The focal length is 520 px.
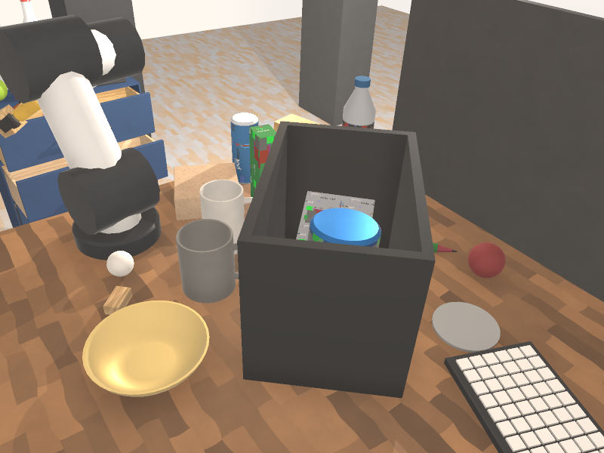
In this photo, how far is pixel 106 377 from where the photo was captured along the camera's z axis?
2.072 feet

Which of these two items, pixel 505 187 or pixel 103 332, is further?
pixel 505 187

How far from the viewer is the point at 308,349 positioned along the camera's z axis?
0.61m

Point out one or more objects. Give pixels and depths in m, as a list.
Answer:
- can (241, 144): 0.986 m
- bowl (146, 348): 0.683 m
- ball (120, 263): 0.778 m
- mug (207, 266): 0.722 m

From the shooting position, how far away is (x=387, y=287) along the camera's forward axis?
53.8 centimetres

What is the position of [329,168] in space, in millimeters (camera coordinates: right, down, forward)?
(42, -89, 792)

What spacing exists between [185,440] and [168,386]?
0.06 metres

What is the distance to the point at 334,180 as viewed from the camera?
2.632ft

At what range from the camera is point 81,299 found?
75.8 centimetres

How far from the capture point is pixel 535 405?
618 mm

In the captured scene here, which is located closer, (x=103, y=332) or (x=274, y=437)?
(x=274, y=437)

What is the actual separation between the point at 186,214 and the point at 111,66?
296 mm

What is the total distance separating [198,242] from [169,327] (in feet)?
0.47

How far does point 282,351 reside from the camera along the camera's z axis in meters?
0.61

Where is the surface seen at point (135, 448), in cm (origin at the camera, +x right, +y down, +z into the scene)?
(-18.5, 24.6, 57.2)

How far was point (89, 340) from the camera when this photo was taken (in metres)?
0.65

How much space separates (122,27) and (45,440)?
0.70 m

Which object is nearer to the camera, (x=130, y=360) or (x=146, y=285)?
(x=130, y=360)
